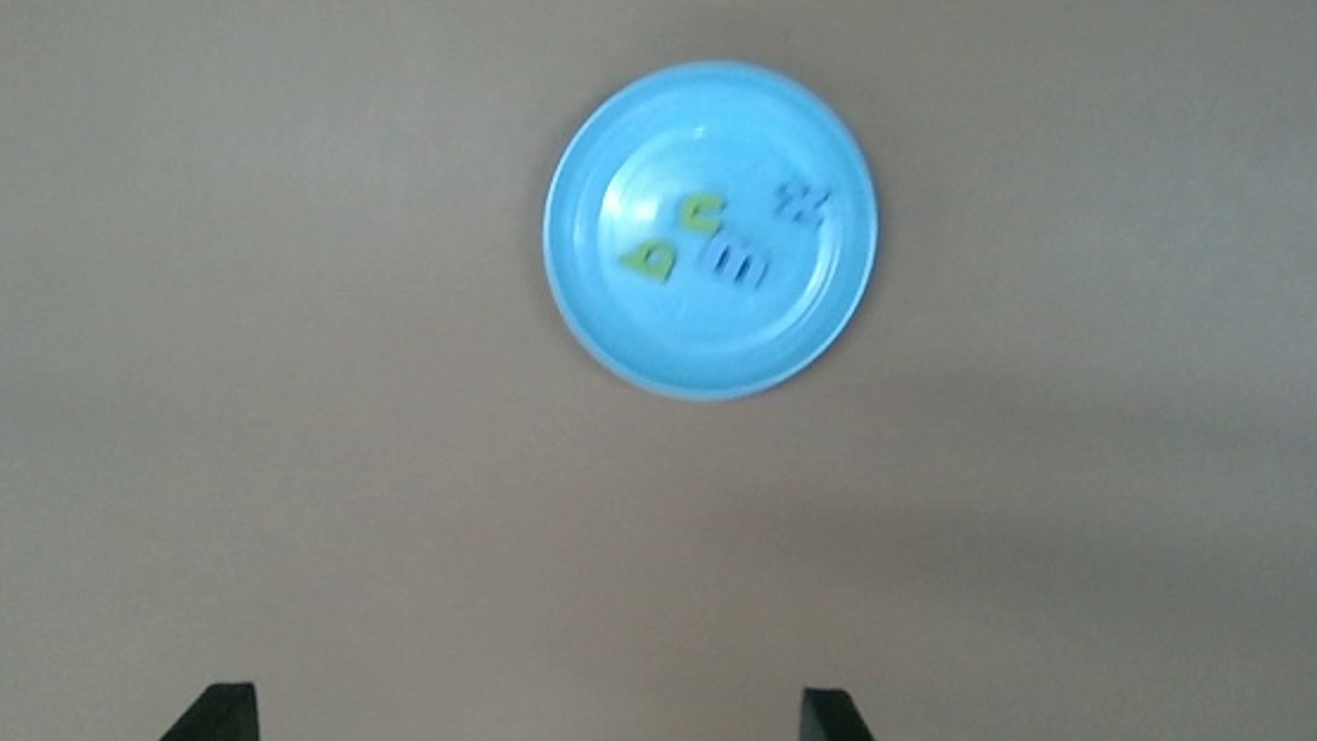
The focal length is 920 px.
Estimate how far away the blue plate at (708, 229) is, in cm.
55.2
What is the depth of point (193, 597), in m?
0.66
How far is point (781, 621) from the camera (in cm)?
61.0
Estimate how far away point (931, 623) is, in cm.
59.9
